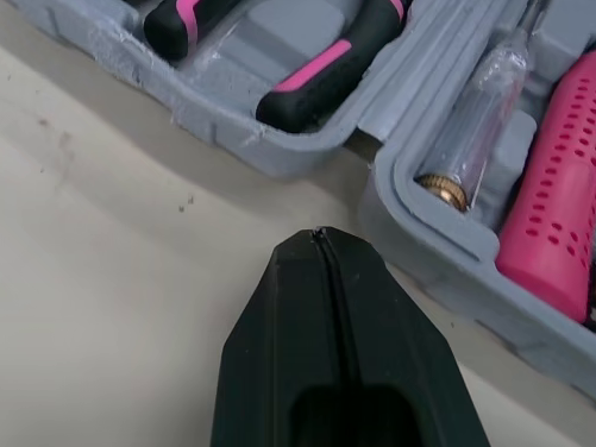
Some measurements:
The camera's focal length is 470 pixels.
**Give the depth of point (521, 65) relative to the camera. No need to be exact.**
Looks like 141 millimetres.

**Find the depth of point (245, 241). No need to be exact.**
About 112 millimetres from the camera.

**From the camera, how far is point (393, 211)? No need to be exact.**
100 millimetres, roughly.

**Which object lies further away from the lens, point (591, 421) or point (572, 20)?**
That would be point (572, 20).

